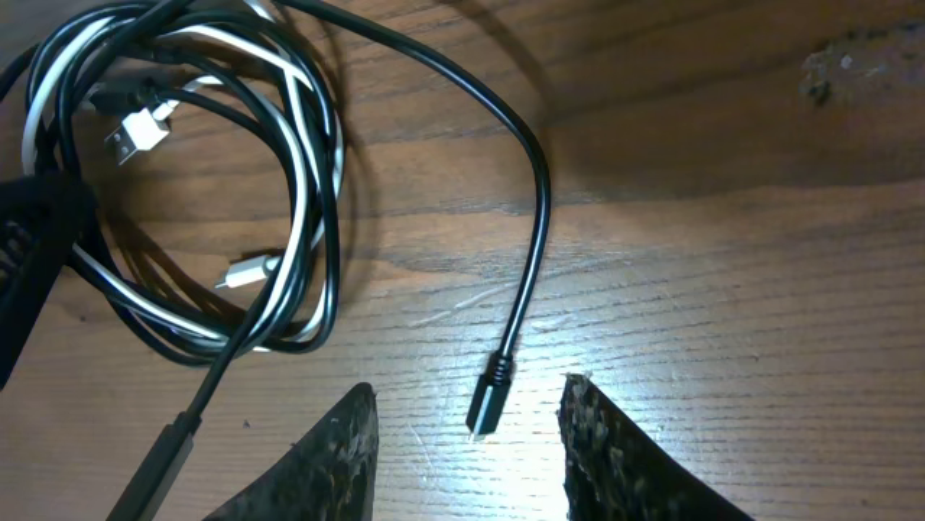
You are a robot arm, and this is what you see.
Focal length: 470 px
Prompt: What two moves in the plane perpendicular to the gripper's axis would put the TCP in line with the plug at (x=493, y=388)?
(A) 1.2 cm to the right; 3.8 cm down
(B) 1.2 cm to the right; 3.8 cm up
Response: (A)

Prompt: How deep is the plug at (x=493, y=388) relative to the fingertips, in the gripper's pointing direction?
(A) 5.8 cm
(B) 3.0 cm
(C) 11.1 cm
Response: (A)

